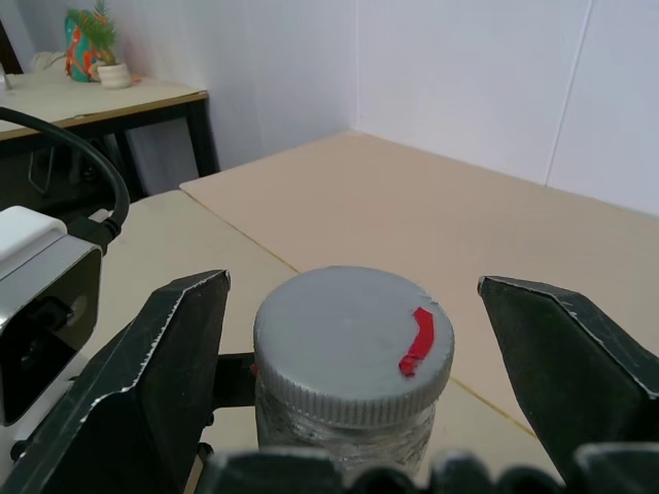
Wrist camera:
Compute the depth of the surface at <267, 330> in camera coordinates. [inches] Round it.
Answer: 3 in
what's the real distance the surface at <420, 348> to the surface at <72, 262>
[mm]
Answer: 96 mm
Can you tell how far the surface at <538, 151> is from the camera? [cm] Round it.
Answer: 57 cm
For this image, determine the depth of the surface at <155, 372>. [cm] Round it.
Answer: 6 cm
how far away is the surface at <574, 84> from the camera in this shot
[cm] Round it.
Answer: 51 cm
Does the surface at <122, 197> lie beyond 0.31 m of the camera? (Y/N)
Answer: N
